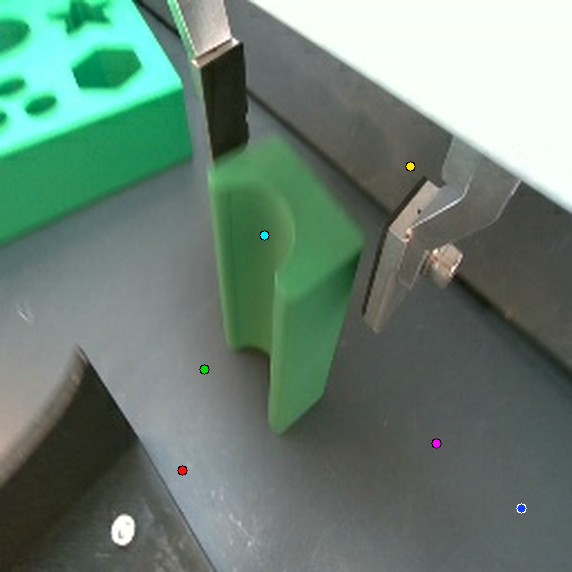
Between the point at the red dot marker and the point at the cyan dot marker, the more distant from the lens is the point at the red dot marker.
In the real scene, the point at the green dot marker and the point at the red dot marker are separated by 4.5 cm, point to point.
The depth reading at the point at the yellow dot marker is 25.8 cm.
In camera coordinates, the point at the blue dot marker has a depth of 18.3 cm.
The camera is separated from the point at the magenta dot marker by 19.7 cm.
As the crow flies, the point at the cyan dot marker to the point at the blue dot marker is 17.3 cm.
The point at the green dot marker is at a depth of 21.2 cm.
